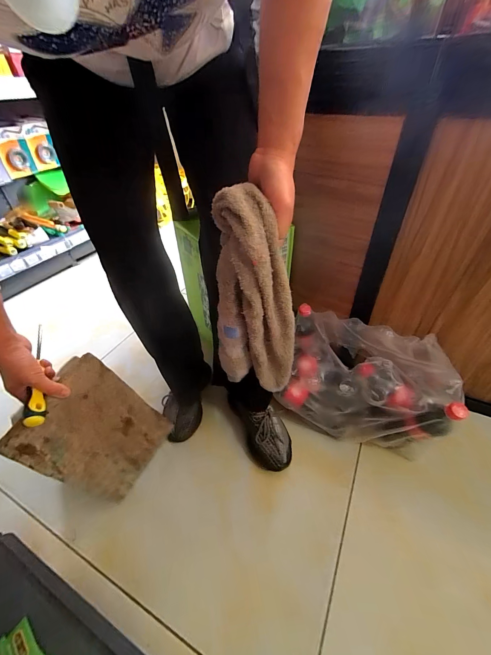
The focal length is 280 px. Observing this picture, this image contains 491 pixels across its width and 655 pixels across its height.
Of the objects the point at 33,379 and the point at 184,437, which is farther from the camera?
the point at 184,437

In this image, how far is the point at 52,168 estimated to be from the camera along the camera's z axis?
149.9cm

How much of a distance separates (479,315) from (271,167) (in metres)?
0.606

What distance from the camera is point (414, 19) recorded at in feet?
1.309

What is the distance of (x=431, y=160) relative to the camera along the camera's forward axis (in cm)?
48.1

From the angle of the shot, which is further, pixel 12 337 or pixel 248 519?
pixel 248 519

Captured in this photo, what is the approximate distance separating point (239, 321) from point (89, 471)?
404 millimetres

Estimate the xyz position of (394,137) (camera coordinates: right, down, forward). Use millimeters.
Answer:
(254, -323, 475)

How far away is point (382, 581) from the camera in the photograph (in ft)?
1.714

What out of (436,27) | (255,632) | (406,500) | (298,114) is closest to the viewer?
(298,114)

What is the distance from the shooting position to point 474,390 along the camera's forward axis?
0.731m

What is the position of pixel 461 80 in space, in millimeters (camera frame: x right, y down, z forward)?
(320, -365, 411)

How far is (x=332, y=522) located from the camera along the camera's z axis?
0.542 metres

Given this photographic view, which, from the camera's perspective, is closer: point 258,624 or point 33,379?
point 33,379

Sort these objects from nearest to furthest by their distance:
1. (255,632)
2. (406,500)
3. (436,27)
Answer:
(436,27), (255,632), (406,500)

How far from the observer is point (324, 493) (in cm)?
57.9

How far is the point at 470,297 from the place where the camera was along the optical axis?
0.603 meters

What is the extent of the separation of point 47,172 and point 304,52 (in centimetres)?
170.2

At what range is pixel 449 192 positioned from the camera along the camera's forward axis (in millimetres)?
502

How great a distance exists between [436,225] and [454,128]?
157mm

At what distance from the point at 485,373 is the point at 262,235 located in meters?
0.710

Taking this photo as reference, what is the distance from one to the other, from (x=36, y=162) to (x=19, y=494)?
1528mm

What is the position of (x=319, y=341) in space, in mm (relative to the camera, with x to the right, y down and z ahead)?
(167, 31, 630)
